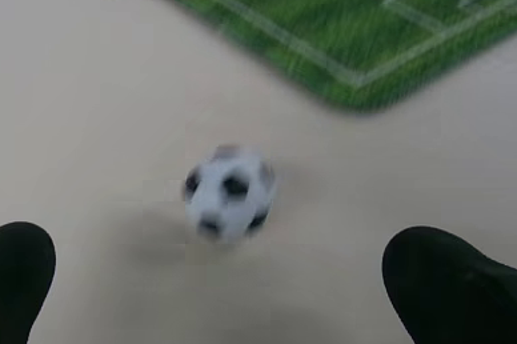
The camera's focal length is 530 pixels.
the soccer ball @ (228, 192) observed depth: 134 millimetres
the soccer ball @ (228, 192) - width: 25 millimetres
